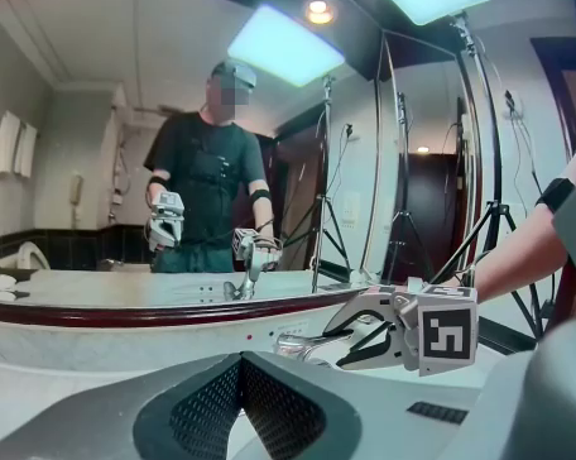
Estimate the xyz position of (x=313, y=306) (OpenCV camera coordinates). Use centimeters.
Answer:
(6.5, 17.4, 42.7)

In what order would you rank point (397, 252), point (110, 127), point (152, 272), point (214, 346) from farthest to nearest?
point (110, 127)
point (397, 252)
point (152, 272)
point (214, 346)

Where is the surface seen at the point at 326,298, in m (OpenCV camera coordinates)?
(0.099, 0.166, 0.458)

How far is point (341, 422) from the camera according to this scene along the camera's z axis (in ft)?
0.145

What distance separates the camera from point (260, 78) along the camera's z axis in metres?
1.377

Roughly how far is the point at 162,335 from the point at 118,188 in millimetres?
2044

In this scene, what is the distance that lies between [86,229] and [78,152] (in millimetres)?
629

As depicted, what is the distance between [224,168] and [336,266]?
774mm

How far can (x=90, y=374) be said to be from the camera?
148mm

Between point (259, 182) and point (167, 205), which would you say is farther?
point (259, 182)

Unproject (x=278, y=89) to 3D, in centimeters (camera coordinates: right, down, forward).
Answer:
(-2.4, -118.2, 146.0)

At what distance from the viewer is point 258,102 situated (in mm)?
1600

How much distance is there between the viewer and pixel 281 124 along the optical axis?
1824 millimetres

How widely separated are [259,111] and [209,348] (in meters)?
1.929

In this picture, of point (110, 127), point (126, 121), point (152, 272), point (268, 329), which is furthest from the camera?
point (126, 121)

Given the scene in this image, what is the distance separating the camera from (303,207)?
5.865 feet

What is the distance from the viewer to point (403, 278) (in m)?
0.840

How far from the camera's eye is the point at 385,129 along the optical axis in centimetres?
96.4

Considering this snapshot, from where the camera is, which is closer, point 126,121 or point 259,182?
point 259,182

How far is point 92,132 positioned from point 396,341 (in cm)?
200.5

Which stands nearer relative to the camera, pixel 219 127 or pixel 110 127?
pixel 219 127

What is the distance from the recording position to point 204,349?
278 mm

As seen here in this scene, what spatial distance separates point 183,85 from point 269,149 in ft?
3.401
